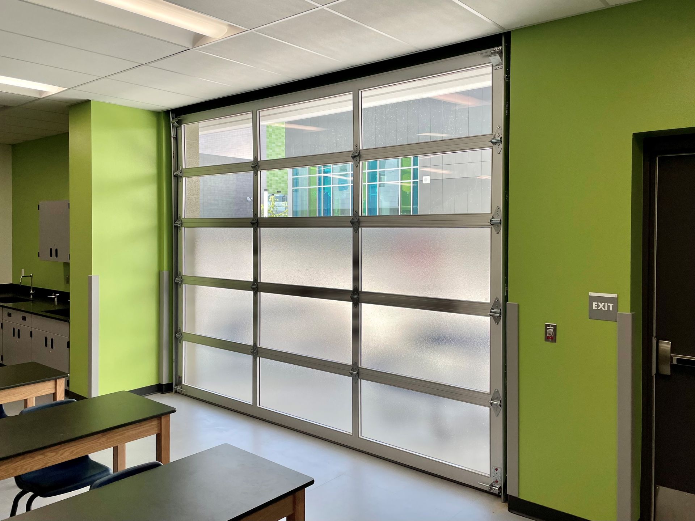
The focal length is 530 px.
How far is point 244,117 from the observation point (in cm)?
516

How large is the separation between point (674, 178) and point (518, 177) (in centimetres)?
85

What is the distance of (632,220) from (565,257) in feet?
1.35

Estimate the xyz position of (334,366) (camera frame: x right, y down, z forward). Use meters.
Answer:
(-0.11, 0.89, 4.44)

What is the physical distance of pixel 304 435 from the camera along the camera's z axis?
4.59 meters

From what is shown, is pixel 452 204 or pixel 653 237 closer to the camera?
pixel 653 237

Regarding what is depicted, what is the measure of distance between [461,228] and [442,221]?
147 mm

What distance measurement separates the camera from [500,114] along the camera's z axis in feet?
11.3

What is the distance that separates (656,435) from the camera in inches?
123

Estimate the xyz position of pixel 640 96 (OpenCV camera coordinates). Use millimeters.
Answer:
(1588, -888, 2863)

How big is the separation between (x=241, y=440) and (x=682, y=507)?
10.4 ft

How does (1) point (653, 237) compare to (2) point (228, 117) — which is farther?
(2) point (228, 117)

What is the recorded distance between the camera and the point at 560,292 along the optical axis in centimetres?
318

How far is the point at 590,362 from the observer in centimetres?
307

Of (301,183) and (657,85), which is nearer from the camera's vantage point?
(657,85)

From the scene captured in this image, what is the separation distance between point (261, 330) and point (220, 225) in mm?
1181

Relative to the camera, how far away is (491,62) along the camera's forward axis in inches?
138

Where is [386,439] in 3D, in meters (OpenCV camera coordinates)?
(0.30, 1.39, 4.12)

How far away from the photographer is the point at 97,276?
5242 millimetres

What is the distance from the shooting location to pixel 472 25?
3.22 metres

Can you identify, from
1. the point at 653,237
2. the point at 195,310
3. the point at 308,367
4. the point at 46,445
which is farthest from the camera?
the point at 195,310

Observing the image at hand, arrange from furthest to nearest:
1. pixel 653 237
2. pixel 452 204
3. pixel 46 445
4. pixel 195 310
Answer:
pixel 195 310
pixel 452 204
pixel 653 237
pixel 46 445

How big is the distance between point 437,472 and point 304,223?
2.28 metres
